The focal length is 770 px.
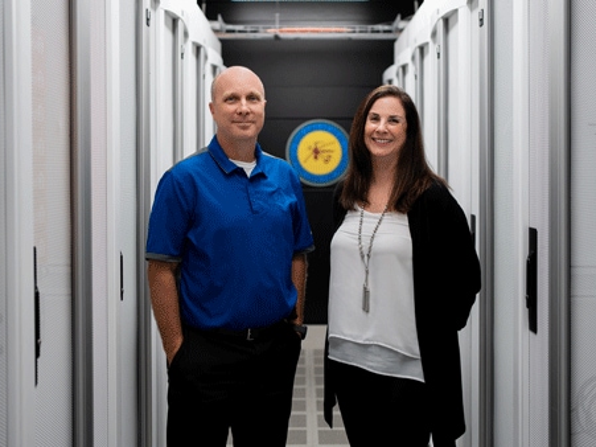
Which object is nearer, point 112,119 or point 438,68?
point 112,119

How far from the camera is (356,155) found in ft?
8.37

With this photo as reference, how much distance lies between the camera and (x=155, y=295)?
8.31 feet

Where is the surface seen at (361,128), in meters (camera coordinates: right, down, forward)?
(0.21, -0.31, 2.55)

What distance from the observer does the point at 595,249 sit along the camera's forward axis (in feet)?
6.31

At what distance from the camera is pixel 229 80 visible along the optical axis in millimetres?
2619

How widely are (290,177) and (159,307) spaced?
0.67m

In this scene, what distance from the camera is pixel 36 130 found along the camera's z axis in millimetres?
1955

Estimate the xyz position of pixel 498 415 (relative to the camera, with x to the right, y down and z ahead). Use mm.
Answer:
(803, 768, 3058)

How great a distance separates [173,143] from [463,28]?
1.70 meters

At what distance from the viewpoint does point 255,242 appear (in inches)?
99.4

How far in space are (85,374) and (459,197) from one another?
2.03 metres

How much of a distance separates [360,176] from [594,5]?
2.94 feet

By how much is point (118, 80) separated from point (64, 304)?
0.88 metres

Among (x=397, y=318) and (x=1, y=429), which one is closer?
(x=1, y=429)

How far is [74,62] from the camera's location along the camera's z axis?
2.28m

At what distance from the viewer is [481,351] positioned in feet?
10.6

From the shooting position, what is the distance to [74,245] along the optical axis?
89.4 inches

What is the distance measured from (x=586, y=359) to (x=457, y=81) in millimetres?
2040

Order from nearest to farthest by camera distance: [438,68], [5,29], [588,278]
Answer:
[5,29] → [588,278] → [438,68]

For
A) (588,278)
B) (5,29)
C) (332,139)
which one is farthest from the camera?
(332,139)

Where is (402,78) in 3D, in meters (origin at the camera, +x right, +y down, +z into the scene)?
(0.86, -1.20, 6.34)

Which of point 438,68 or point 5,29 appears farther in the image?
point 438,68
